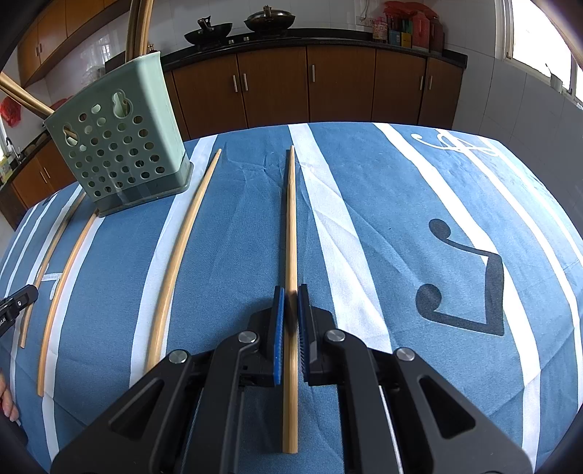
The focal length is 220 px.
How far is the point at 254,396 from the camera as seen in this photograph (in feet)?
0.30

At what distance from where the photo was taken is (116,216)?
194 mm

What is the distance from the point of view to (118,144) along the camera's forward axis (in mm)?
146

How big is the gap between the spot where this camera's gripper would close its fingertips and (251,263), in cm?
3.7

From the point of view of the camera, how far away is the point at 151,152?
0.17 m

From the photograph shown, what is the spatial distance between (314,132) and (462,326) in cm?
26.7

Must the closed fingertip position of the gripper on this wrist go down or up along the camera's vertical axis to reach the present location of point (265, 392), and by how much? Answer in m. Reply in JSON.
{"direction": "down", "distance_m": 0.042}

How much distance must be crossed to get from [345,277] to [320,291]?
0.061ft

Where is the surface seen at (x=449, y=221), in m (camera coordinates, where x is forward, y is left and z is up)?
(0.161, -0.138, 0.013)

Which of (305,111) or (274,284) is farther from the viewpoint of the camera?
(305,111)

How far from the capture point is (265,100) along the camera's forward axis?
111.4 cm

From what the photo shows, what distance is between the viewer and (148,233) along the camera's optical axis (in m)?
0.17

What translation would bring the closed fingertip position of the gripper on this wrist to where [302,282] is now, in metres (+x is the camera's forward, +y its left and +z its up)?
(0.006, -0.006, 0.009)

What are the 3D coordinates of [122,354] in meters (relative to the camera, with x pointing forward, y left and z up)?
(0.102, 0.111, -0.078)

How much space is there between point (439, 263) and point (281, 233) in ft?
0.39

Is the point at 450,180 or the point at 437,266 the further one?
the point at 450,180

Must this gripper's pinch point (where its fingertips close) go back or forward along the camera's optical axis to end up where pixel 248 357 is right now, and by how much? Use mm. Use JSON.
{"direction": "back", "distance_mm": 58}

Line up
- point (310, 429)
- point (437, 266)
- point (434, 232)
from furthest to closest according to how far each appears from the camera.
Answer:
point (434, 232) > point (437, 266) > point (310, 429)

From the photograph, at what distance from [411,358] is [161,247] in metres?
0.18

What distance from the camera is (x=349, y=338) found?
76mm

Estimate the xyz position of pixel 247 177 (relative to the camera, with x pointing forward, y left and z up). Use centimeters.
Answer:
(21.1, 4.3, 5.7)

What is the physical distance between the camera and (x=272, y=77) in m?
1.00

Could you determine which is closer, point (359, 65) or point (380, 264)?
point (380, 264)

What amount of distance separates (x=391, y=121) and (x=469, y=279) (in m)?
1.50

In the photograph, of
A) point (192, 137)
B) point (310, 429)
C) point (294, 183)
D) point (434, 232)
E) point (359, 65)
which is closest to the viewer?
point (310, 429)

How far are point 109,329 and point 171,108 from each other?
203 mm

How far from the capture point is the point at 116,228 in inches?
7.10
